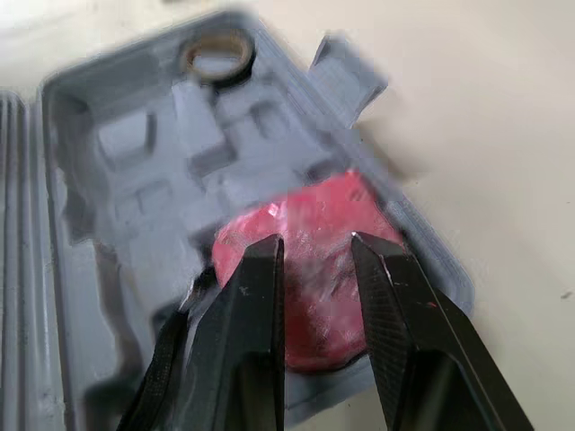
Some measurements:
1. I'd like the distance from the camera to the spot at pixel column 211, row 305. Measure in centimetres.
~7.1cm
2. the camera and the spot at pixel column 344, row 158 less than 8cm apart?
No
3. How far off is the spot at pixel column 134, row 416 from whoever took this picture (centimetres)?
~10.1cm
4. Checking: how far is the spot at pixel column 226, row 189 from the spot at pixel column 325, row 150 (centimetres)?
~4.3cm
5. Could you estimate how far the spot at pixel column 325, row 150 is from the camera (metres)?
~0.142m
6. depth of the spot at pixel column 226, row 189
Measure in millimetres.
~137mm
